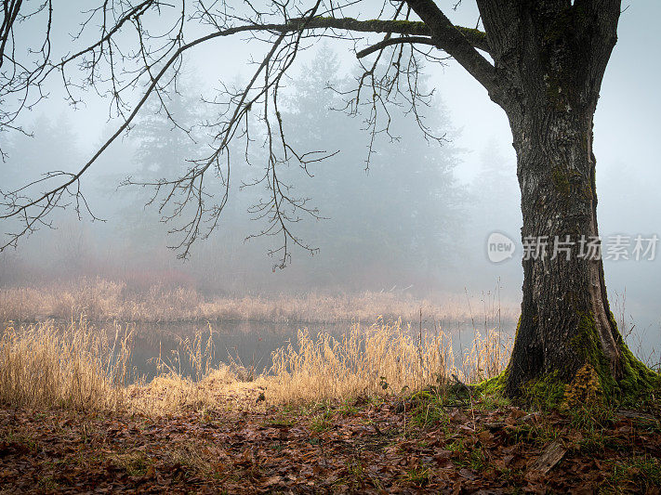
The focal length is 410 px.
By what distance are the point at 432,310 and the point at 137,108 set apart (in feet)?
51.9

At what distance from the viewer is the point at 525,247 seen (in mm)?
3581

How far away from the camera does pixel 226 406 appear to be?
17.9 feet

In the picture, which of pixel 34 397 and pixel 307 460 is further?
pixel 34 397

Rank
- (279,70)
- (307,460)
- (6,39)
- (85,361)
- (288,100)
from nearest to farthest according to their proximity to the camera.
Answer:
(307,460) → (6,39) → (279,70) → (85,361) → (288,100)

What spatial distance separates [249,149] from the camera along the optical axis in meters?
28.3

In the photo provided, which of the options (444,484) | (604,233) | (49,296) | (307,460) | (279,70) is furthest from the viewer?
(604,233)

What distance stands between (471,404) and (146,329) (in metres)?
13.4

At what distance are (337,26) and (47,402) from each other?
226 inches

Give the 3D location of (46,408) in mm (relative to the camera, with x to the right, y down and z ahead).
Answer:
(-3407, 1932, 4867)

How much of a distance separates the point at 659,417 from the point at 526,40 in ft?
9.85

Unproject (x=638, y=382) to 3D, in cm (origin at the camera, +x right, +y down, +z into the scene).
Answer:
(240, 105, 326)

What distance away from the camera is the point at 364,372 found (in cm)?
591

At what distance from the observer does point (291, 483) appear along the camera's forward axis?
8.08ft

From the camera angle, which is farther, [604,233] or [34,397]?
[604,233]

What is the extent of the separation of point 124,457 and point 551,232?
3664 mm

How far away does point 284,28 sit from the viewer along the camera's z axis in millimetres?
4576

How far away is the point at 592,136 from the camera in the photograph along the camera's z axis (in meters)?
3.73

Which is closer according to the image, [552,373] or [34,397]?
[552,373]

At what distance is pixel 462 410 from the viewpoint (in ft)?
10.7

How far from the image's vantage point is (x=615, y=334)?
3530mm

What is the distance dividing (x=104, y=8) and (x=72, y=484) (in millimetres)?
3815

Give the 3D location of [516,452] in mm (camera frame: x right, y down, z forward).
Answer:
(1104, 1222, 2472)
